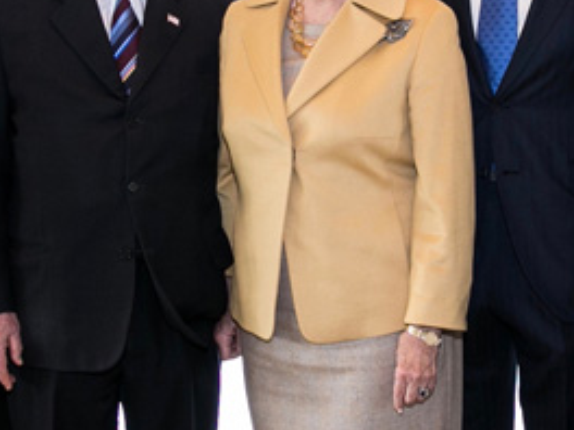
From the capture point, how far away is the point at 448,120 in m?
2.32

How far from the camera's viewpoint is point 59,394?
2482 millimetres

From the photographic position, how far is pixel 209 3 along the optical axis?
2522 mm

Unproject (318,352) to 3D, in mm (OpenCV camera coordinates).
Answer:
(59, 258, 2394)

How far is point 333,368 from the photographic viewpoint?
2.39m

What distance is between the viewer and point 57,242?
241cm

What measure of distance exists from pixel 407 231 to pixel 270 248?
0.26 meters

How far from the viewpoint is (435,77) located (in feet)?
7.59

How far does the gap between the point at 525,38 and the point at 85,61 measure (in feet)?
2.87

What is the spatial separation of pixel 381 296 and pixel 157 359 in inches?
18.3

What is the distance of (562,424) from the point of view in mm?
2649

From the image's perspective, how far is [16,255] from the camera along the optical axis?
2.46 m

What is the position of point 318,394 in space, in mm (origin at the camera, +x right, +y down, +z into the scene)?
(60, 336, 2405)

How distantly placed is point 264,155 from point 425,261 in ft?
1.16

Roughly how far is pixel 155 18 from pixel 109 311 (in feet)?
1.85

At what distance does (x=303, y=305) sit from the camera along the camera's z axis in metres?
2.36

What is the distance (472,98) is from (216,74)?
1.77 feet

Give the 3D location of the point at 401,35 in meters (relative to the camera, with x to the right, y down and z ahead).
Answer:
(0.21, -0.33, 2.33)
